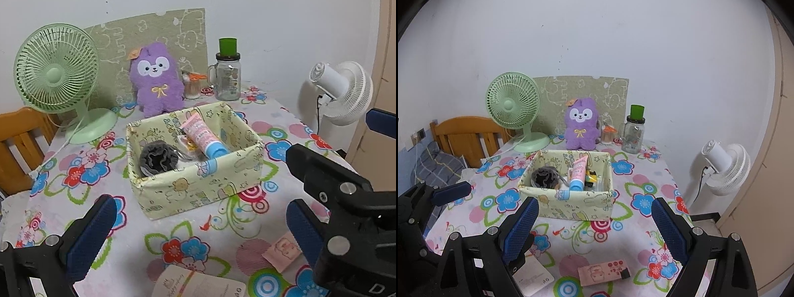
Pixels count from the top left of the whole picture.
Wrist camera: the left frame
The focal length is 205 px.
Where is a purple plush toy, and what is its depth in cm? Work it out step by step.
Position in the image: (156, 80)
Edges: (134, 85), (178, 72)
Size in pixels = √((178 - 134)² + (85 - 72)²) = 46 px
Real size ≈ 13.3 cm
Depth = focal length × real size / size in pixels = 205 × 13.3 / 46 = 59.3 cm
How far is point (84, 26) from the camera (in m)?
0.482
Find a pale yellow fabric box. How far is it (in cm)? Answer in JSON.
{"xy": [198, 189], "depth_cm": 28.2}
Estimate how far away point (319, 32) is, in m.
0.713
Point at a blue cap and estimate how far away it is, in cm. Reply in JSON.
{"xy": [216, 150], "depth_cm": 27.9}
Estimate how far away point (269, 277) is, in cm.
21.7
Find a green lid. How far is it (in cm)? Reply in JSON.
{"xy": [228, 47], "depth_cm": 53.4}
